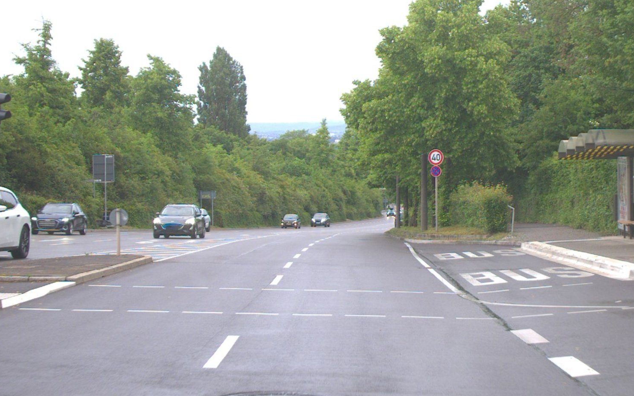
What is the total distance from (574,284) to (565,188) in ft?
111

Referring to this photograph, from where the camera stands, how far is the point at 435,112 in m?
57.5

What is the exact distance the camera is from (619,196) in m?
44.8

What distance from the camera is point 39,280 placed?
946 inches

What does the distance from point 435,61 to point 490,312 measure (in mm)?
38785

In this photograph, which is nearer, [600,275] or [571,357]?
[571,357]

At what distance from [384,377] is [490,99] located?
44.7m

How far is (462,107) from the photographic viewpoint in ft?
188

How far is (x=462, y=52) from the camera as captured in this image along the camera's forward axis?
57.0 m

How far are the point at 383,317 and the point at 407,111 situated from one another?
39139 mm

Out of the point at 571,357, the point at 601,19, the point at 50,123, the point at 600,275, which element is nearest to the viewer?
the point at 571,357

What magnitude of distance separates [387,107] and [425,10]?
475 centimetres

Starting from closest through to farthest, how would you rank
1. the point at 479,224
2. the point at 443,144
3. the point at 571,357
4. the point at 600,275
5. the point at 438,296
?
the point at 571,357 → the point at 438,296 → the point at 600,275 → the point at 479,224 → the point at 443,144

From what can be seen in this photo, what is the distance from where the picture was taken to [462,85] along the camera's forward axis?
5681cm

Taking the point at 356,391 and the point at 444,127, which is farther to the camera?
the point at 444,127

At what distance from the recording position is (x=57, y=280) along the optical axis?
24.0 metres

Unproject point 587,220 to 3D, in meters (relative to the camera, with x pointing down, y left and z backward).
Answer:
(0.71, -8.77, -47.48)

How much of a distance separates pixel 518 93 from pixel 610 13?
19.8 meters

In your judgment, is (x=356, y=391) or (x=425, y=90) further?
(x=425, y=90)

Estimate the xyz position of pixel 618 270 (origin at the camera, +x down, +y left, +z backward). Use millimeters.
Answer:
(1328, -5540, -26882)

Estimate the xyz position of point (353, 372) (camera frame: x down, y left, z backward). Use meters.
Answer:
(1.51, -0.32, -12.76)

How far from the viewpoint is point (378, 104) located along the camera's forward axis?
57599 mm

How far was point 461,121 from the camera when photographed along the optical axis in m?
57.2
